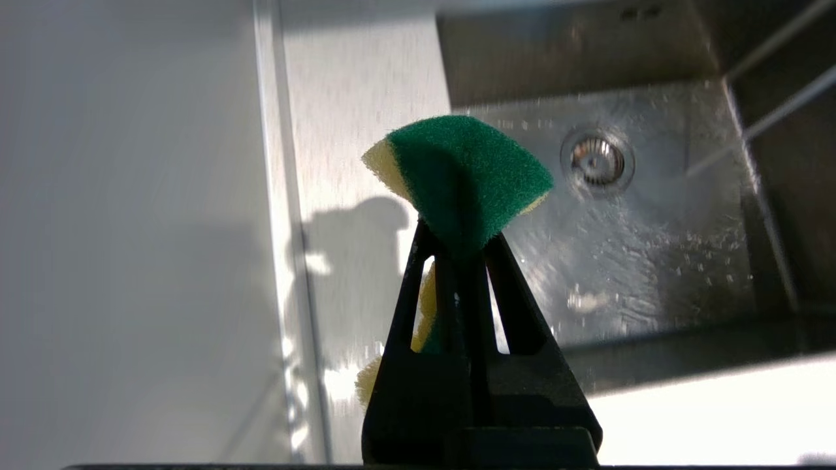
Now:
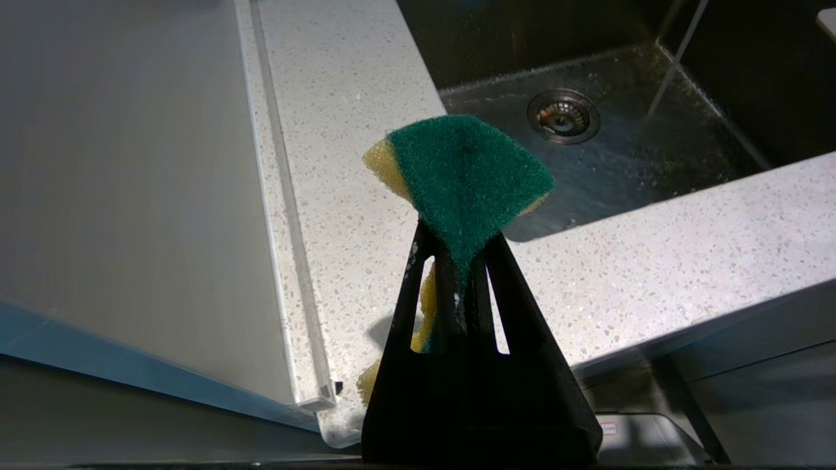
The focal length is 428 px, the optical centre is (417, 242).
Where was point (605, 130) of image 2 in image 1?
[636, 184]
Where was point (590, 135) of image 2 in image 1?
[621, 186]
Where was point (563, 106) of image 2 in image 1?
[599, 145]
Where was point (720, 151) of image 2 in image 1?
[742, 226]
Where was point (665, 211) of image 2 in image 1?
[656, 396]
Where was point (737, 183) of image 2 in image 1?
[730, 372]
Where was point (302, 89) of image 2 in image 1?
[331, 214]
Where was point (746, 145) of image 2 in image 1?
[770, 226]
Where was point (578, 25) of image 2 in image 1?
[641, 62]
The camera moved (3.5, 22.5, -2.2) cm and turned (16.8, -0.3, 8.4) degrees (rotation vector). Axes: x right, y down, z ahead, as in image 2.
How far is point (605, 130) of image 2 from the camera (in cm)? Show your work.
Same point in image 1: (636, 184)
Lens distortion: small
Corrected for the turn = (636, 184) rotated by (-16.8, 0.3, -8.4) degrees = (636, 278)
Disparity in y = 278 - 130 = 148 px
Pixels from centre = 278 - 242 = 36 px
Depth = (focal length × move down - pixels from centre × move ahead) / disparity = (428 × 22.5 - 36 × (-2.2)) / 148 = (9630 - (-79.2)) / 148 = 9709.2 / 148 = 65.6 cm
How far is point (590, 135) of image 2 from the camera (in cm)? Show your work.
Same point in image 1: (621, 186)
Lens distortion: small
Corrected for the turn = (621, 186) rotated by (-16.8, 0.3, -8.4) degrees = (622, 282)
Disparity in y = 282 - 135 = 147 px
Pixels from centre = 282 - 242 = 40 px
Depth = (focal length × move down - pixels from centre × move ahead) / disparity = (428 × 22.5 - 40 × (-2.2)) / 147 = (9630 - (-88)) / 147 = 9718 / 147 = 66.1 cm
